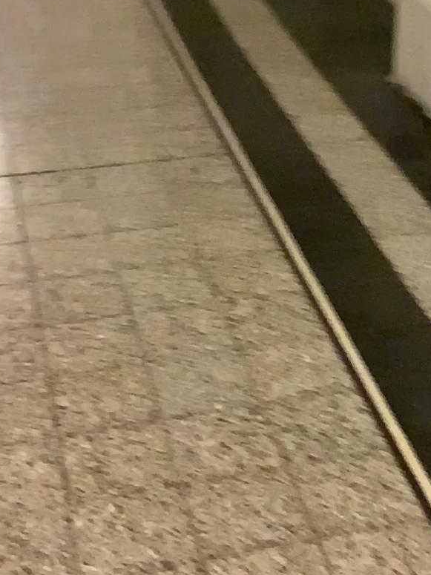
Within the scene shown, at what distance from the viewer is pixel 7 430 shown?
7.51ft

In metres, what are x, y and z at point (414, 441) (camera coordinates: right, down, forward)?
(0.38, 0.29, 2.23)

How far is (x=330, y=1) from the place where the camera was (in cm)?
455

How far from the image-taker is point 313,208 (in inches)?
121

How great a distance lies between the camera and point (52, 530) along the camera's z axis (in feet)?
6.73

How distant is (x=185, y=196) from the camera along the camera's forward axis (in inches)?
124

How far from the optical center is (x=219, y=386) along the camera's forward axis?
7.90ft

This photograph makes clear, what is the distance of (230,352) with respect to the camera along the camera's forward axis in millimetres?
2514

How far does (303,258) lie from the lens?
285cm

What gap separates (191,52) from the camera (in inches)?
161

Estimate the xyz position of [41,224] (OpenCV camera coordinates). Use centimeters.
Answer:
(-44, -16, 302)
